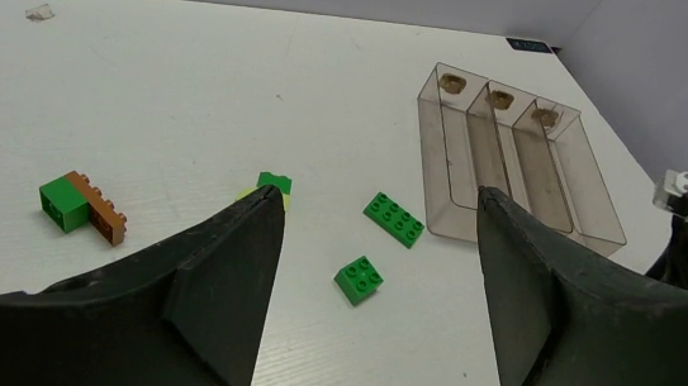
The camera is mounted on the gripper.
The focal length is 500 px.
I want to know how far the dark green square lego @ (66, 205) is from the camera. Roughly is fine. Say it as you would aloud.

thirty-eight centimetres

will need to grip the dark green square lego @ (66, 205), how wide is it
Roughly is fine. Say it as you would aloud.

three centimetres

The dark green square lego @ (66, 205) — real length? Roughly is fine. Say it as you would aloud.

four centimetres

